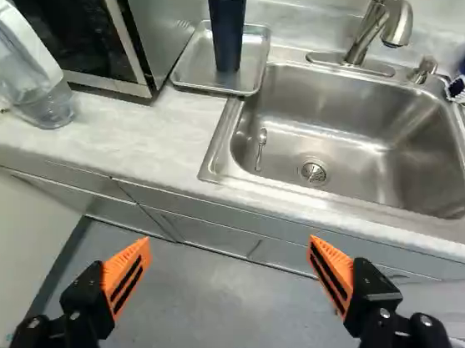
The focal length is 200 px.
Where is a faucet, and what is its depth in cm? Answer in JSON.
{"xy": [389, 12], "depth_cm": 34.9}
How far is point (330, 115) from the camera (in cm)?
68.2
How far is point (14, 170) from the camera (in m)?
0.606
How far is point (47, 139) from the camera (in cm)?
45.6
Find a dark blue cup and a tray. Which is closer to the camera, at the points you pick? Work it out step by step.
Dark blue cup: pixel (225, 0), depth ≈ 40.9 cm
Tray: pixel (194, 71), depth ≈ 55.7 cm
Compare the depths: 40.9 < 55.7
Answer: dark blue cup
